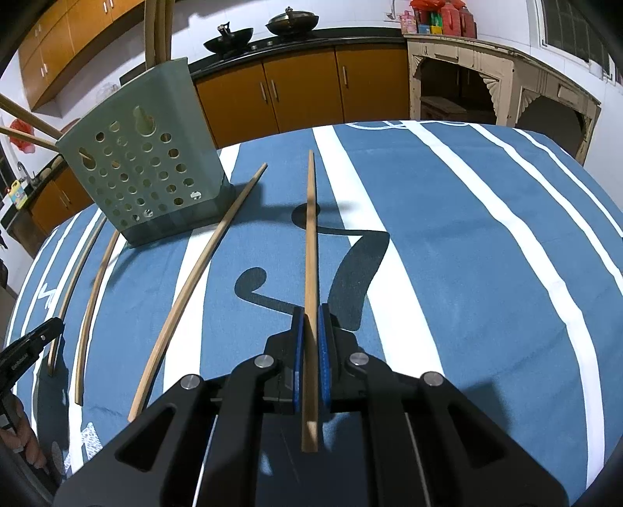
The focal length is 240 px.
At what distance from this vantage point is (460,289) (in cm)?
12.7

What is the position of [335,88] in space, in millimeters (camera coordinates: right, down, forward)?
(129, -898, 1087)

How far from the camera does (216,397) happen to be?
0.216 ft

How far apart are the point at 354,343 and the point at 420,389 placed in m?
0.035

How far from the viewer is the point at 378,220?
176mm

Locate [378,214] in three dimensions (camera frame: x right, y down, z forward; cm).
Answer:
(5.2, -3.0, 18.0)

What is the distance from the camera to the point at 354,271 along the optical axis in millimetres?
150

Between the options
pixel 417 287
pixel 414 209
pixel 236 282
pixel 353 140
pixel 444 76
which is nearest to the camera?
pixel 417 287

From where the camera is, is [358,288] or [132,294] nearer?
[358,288]

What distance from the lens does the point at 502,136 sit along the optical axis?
269 mm

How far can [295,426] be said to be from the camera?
9.4 cm

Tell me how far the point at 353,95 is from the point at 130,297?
4.561 ft

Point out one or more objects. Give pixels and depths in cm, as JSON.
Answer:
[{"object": "chopstick", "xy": [310, 234], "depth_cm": 17.0}]

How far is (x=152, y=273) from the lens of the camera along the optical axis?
17.7cm

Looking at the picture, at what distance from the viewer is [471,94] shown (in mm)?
1004

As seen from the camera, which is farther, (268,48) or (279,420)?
(268,48)

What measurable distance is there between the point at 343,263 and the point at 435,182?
13.0cm
